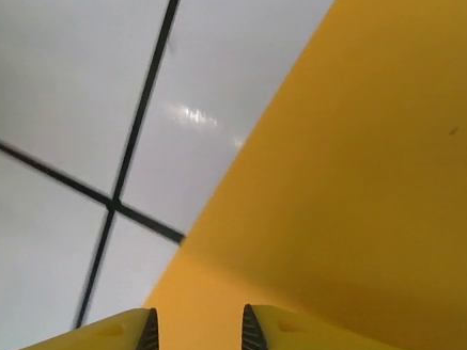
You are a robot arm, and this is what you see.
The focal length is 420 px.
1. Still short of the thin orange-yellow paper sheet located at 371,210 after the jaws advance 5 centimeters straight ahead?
No
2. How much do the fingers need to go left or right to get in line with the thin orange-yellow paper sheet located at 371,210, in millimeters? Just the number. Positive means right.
43
